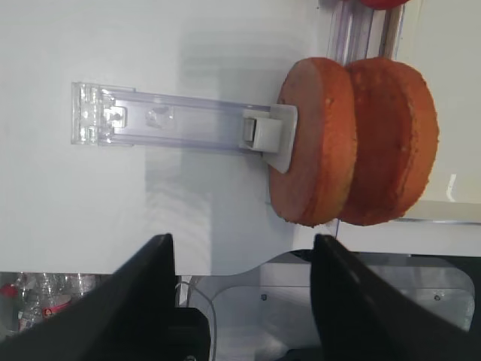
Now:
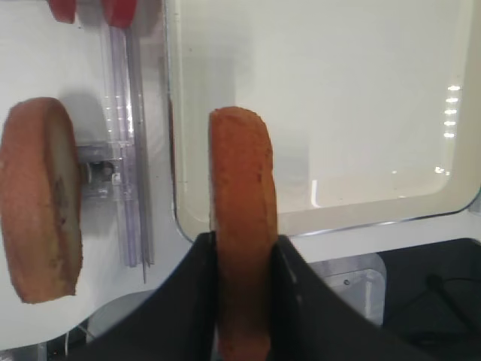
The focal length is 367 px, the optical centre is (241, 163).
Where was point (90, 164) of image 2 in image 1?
hidden
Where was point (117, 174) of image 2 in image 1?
hidden
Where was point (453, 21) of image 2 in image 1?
out of view
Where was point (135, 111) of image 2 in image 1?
hidden
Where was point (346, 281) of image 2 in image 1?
[436, 297]
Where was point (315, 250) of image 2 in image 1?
[466, 244]
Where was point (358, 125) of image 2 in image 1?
out of view
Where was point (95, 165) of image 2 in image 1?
hidden
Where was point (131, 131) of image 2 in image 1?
hidden
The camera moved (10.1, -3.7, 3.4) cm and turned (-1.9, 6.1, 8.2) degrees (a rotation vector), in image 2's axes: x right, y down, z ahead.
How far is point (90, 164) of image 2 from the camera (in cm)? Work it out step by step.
Match in image 1: hidden, so can't triangulate
Depth ≈ 22.4 cm
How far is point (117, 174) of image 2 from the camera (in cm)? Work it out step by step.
Match in image 1: hidden, so can't triangulate
Depth ≈ 23.2 cm
